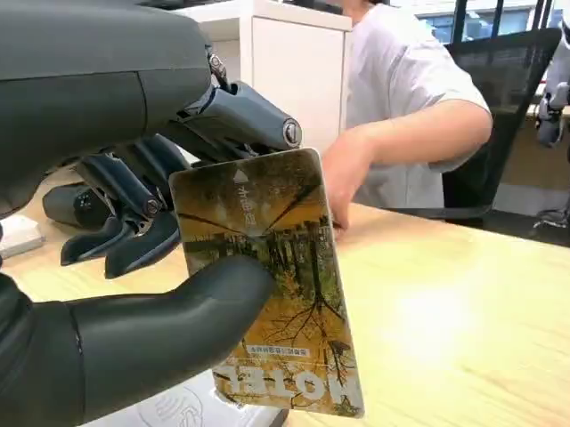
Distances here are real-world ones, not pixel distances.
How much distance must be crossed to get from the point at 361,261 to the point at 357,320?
101 mm

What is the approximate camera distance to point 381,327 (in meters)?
0.296

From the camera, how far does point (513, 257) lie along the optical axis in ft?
1.358

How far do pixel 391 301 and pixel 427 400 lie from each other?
10.9 centimetres

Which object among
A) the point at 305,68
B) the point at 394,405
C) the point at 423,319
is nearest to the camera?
the point at 394,405

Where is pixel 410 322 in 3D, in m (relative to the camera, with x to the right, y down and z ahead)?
(0.098, 0.086, 0.303)

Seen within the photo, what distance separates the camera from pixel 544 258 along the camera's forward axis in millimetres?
412

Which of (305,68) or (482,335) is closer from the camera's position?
(482,335)

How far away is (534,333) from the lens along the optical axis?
0.293 m

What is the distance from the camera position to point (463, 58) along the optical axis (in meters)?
0.792

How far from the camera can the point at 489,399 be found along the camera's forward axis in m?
0.231

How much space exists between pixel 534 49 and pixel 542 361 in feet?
2.087

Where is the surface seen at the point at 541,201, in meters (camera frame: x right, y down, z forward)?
(1.542, -0.072, 2.350)

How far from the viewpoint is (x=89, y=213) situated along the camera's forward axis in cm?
45.8

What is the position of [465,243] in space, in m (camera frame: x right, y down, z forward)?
(0.205, 0.034, 0.443)

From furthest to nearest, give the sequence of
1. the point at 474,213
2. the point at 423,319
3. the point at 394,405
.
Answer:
the point at 474,213, the point at 423,319, the point at 394,405

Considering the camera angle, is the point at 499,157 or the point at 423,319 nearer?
the point at 423,319

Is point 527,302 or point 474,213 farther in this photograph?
point 474,213

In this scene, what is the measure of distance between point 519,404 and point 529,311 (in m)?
0.115

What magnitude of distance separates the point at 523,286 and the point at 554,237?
85.64 inches

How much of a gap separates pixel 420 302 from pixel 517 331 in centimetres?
7.2

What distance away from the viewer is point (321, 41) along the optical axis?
44.5 cm

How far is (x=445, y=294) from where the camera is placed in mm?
343
